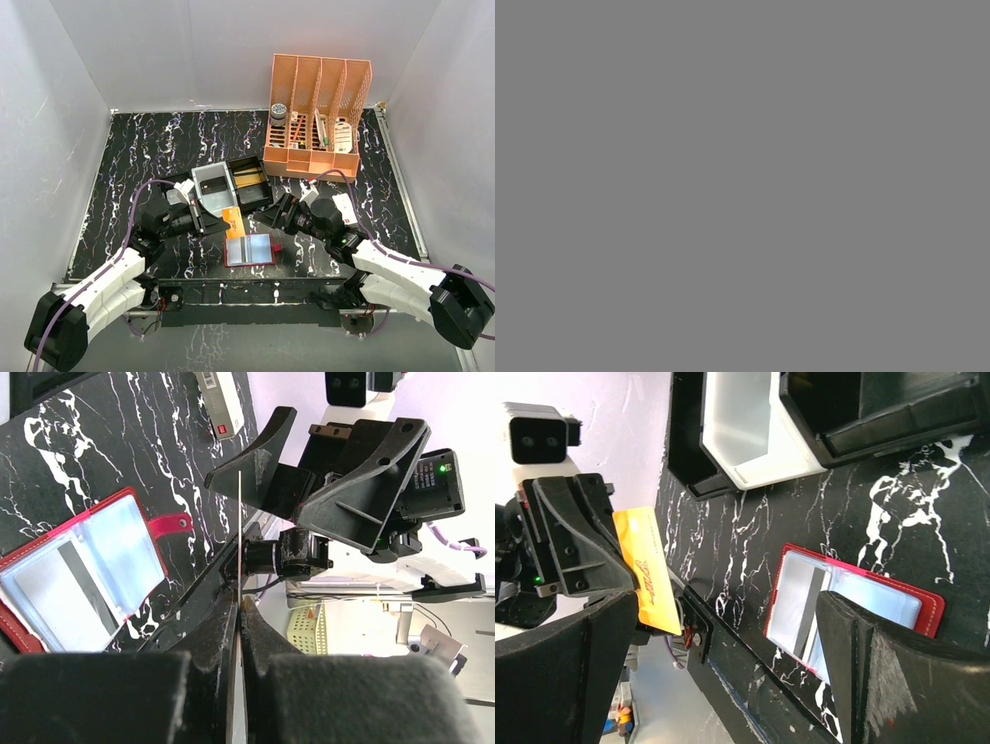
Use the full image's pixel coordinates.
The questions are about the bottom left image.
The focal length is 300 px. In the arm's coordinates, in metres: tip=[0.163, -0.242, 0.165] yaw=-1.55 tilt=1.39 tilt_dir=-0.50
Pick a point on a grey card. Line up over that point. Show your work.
Grey card: at (58, 585)
Going straight down, the gripper lands at: (39, 599)
Offset right in the image ≈ 0.012 m
Offset up in the image ≈ 0.010 m
Image right, in the arm's axes = (cos(yaw), sin(yaw)) = (cos(-1.55), sin(-1.55)) = (0.021, -1.000)
Image up, in the arm's axes = (-sin(yaw), cos(yaw)) = (1.000, 0.021)
Move = offset right * image right + offset up * image up = 0.012 * (0.021, -1.000) + 0.010 * (1.000, 0.021) = (0.010, -0.012) m
New position = tip + move = (0.163, -0.242) + (0.010, -0.012) = (0.173, -0.254) m
Length of the move = sqrt(0.010^2 + (-0.012)^2) = 0.016 m
Lined up before moving (within 0.02 m)? 0.016 < 0.02, so yes
